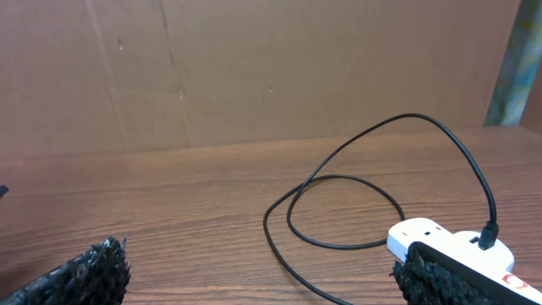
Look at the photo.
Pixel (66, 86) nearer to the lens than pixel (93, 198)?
no
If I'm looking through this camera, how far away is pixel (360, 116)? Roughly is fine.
about 64 cm
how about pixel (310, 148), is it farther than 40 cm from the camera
yes
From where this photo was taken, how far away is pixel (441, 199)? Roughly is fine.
about 42 cm
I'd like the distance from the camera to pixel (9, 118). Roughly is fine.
about 61 cm
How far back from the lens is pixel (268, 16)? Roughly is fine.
about 55 cm
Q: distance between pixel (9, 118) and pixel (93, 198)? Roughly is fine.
about 34 cm
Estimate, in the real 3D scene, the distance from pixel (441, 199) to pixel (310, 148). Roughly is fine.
about 26 cm
